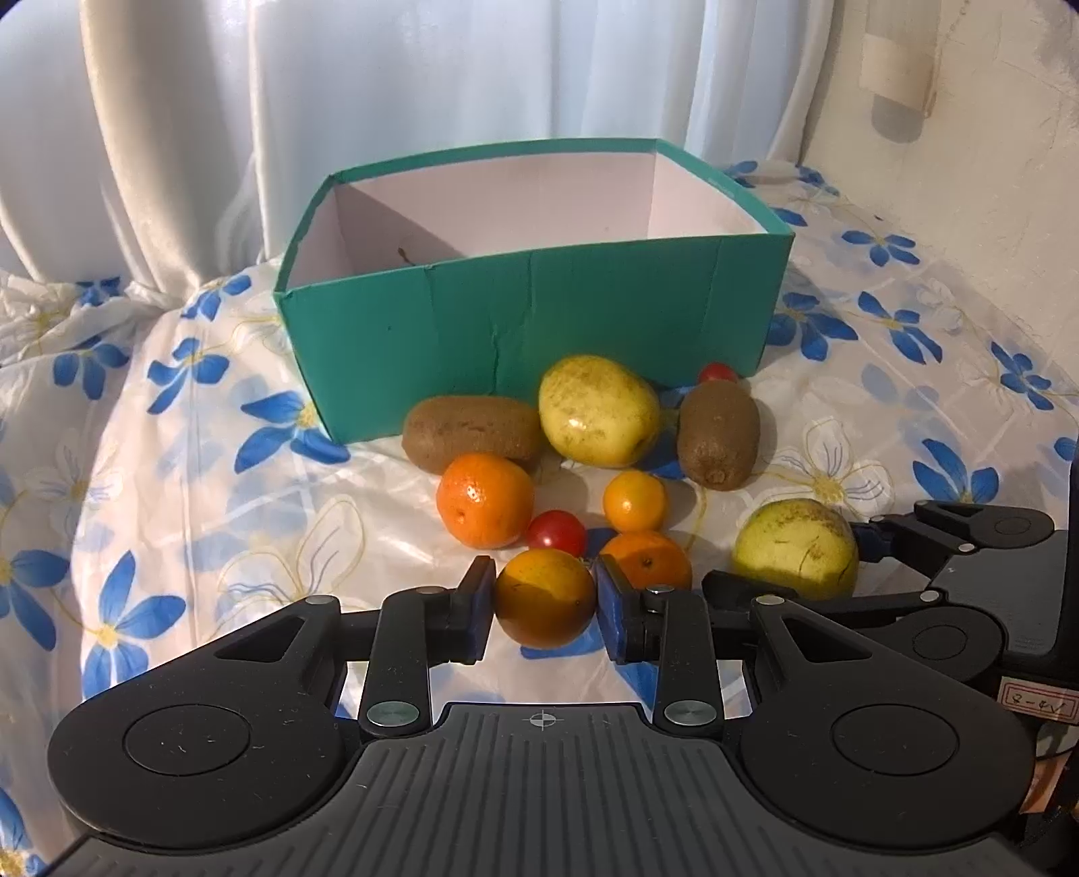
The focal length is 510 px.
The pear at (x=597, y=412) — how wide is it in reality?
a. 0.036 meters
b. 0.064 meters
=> b
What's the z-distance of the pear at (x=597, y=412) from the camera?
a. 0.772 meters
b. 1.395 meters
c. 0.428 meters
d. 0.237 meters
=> d
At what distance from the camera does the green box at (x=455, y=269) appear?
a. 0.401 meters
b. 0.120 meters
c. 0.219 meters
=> c
